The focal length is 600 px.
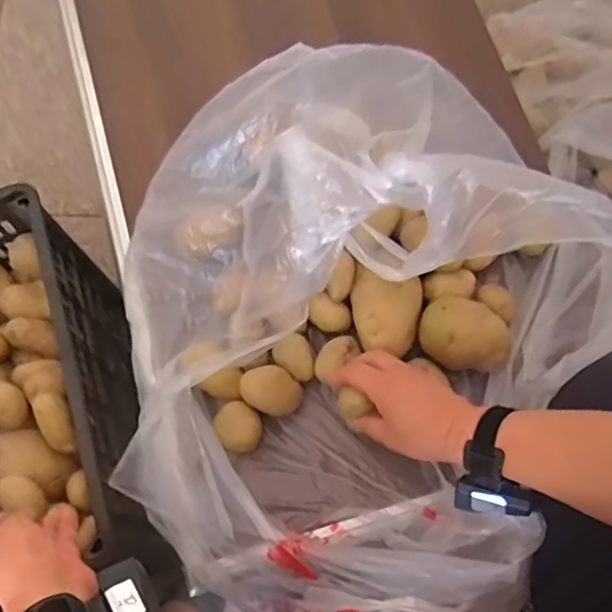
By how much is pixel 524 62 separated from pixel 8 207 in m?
0.838

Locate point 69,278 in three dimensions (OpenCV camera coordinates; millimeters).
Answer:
(-323, -27, 882)

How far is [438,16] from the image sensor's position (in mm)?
926

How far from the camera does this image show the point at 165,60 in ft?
3.117

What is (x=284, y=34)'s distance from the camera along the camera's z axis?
96.4 cm

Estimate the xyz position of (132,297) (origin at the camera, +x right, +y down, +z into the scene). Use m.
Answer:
(-0.192, -0.001, 0.706)

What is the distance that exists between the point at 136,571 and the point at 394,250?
16.41 inches

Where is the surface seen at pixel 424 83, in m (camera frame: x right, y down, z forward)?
(0.131, -0.227, 0.697)

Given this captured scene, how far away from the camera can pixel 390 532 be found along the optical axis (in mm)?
609

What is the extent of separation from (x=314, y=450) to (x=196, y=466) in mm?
140

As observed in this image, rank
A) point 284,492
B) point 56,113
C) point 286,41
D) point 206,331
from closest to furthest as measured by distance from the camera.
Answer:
1. point 284,492
2. point 206,331
3. point 286,41
4. point 56,113

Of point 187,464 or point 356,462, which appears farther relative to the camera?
point 356,462

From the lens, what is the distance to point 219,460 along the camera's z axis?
0.602 metres

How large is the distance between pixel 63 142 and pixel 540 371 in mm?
1021

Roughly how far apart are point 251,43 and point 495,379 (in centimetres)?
60.6

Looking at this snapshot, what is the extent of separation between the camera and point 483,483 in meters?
0.509

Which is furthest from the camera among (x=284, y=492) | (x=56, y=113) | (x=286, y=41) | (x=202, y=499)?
(x=56, y=113)

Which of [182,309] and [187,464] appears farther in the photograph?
[182,309]

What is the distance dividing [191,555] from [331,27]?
757 mm

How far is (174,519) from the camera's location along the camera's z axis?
0.589 m

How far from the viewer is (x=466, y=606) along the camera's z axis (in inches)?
19.88

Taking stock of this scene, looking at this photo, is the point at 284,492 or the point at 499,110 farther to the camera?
the point at 499,110

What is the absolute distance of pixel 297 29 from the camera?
3.166 ft
